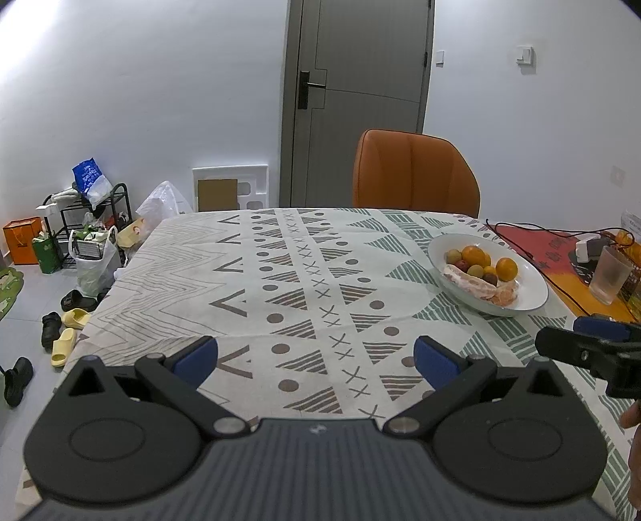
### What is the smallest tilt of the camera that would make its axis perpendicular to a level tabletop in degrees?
Approx. 59°

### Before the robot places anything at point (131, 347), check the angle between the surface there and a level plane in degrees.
Approx. 0°

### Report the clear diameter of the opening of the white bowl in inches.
Approx. 7 inches

